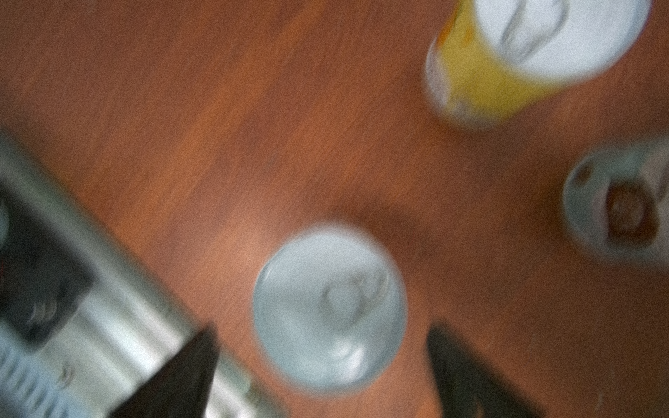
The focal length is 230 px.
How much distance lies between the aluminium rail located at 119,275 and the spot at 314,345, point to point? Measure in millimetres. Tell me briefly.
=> Roughly 174 mm in a straight line.
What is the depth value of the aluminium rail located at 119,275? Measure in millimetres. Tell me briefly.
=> Maybe 188 mm.
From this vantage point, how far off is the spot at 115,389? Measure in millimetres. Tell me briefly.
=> 185 mm.
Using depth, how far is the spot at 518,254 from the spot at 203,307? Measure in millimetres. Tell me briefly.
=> 236 mm
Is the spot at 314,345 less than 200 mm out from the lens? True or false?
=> True.
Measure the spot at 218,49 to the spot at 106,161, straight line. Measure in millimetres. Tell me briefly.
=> Somewhere around 124 mm.
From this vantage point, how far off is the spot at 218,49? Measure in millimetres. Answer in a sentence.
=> It's 183 mm away.
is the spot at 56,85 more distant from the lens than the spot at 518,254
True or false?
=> True.
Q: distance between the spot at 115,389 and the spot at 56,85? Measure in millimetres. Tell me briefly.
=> Close to 236 mm.
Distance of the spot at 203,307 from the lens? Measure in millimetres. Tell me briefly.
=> Around 184 mm.
